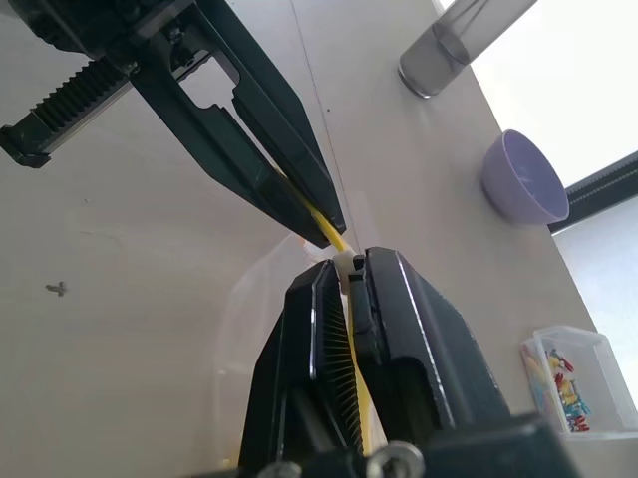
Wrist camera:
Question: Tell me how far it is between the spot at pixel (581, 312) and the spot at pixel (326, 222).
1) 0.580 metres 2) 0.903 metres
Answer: 1) 0.580 metres

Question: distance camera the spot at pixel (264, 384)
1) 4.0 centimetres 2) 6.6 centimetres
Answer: 2) 6.6 centimetres

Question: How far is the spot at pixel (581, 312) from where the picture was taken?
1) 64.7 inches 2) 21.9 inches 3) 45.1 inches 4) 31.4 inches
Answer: 2) 21.9 inches

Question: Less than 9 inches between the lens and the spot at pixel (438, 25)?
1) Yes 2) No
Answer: 2) No

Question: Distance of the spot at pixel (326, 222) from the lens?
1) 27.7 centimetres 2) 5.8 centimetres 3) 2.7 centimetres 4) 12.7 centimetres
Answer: 4) 12.7 centimetres

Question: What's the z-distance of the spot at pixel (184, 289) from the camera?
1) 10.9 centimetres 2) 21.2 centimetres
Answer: 2) 21.2 centimetres

